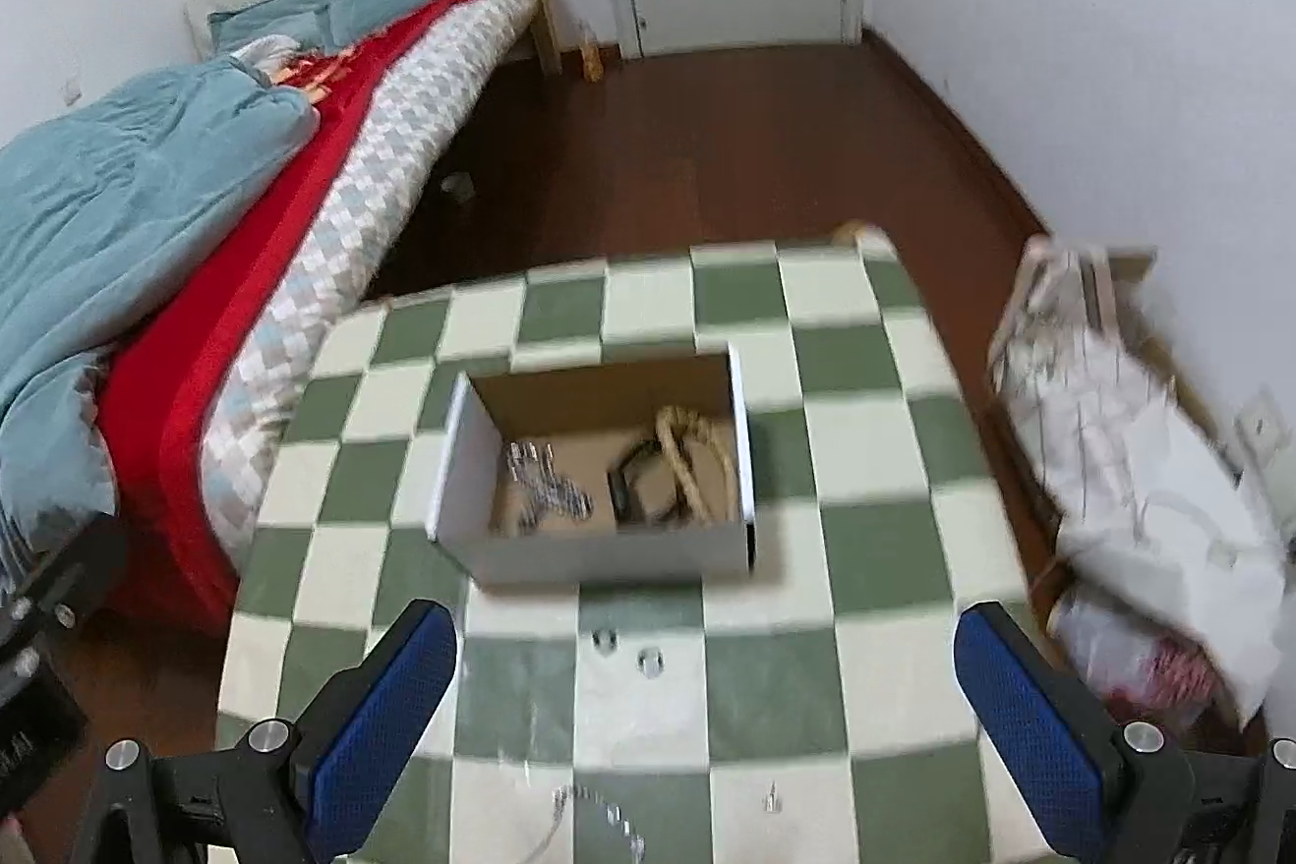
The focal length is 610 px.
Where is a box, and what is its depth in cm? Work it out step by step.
Pixel: (590, 415)
Opposite edges: (579, 365), (596, 581)
Size in the image = √((596 − 579)² + (581 − 365)²) = 217 px
Physical size ≈ 13.6 cm
Distance from the camera = focal length × physical size / size in the image = 610 × 13.6 / 217 = 38.2 cm
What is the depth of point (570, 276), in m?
0.531
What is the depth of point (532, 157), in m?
1.579
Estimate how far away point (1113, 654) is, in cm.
58.9
